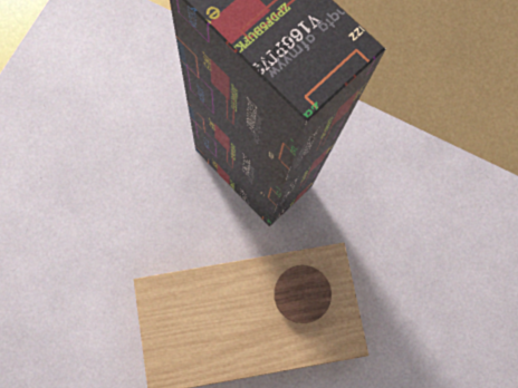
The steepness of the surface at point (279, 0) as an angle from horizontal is 0 deg.
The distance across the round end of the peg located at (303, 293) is 3.1cm.
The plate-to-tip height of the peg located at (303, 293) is 0.7cm.
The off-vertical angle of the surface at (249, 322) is 90 deg.
